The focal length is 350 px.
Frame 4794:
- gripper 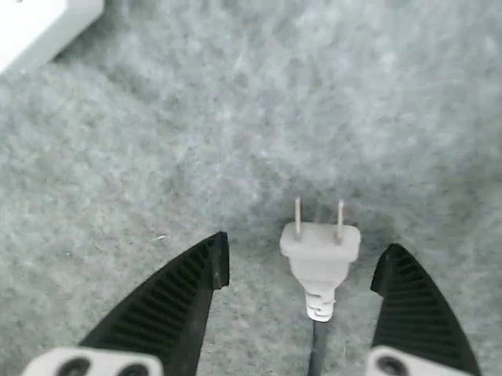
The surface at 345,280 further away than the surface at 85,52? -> yes
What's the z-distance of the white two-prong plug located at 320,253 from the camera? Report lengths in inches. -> about 4.8 in
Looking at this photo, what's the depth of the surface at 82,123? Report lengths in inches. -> about 4.3 in
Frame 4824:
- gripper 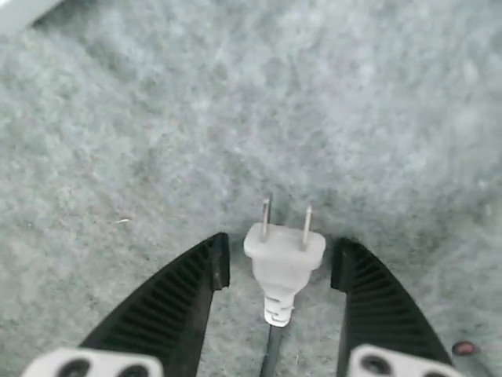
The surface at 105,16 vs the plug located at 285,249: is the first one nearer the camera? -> yes
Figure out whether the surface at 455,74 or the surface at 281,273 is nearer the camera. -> the surface at 455,74
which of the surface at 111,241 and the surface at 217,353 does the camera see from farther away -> the surface at 217,353
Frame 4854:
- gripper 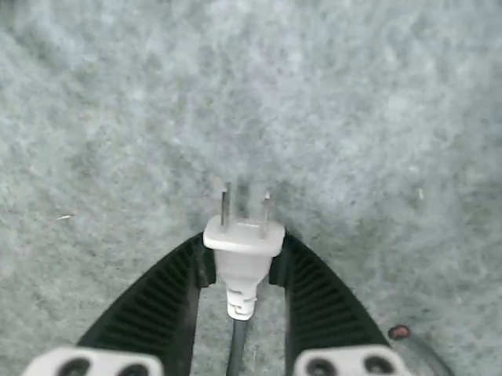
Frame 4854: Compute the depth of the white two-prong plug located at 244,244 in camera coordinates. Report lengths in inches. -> about 4.2 in
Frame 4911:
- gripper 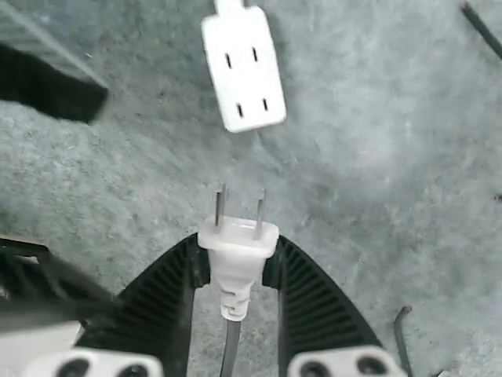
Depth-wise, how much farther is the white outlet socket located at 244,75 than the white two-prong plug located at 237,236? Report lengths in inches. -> about 1.3 in
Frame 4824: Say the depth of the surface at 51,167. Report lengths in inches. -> about 5.0 in
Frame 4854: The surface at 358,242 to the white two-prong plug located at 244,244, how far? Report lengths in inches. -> about 1.4 in
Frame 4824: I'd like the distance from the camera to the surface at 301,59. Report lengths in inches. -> about 3.9 in
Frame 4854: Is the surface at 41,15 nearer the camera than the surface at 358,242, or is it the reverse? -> the surface at 41,15
